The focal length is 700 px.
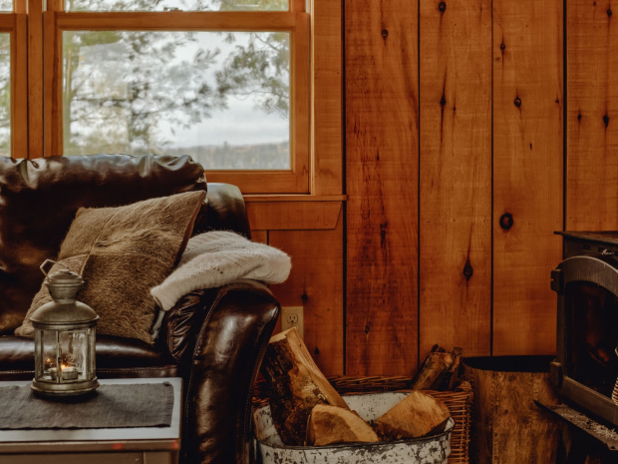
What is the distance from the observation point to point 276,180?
8.78 ft

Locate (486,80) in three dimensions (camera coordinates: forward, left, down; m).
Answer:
(2.57, -0.66, -0.56)

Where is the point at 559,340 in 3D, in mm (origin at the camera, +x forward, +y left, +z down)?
(2105, -756, 328)

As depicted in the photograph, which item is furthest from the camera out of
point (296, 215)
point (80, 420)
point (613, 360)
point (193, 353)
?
point (296, 215)

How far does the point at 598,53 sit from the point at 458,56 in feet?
1.75

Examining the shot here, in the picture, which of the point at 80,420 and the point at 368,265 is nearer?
the point at 80,420

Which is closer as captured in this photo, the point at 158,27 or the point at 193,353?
the point at 193,353

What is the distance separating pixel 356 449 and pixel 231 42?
1.60 m

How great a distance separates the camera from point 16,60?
2.61m

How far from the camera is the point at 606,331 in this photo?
6.69 ft

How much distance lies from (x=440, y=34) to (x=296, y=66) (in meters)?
0.54

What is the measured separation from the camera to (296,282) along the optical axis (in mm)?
2568

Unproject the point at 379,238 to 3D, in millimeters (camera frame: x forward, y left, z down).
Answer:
(2576, -259, 26)

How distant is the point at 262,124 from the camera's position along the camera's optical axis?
105 inches

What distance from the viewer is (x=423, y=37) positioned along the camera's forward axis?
256 cm

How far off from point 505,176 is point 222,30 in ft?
3.91

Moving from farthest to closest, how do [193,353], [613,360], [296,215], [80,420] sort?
1. [296,215]
2. [613,360]
3. [193,353]
4. [80,420]

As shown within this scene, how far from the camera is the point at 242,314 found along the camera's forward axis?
1.59 metres

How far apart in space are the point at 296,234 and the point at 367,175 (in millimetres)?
340

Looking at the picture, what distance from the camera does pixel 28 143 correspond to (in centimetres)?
260

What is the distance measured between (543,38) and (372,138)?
74 centimetres

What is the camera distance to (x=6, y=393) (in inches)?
51.1
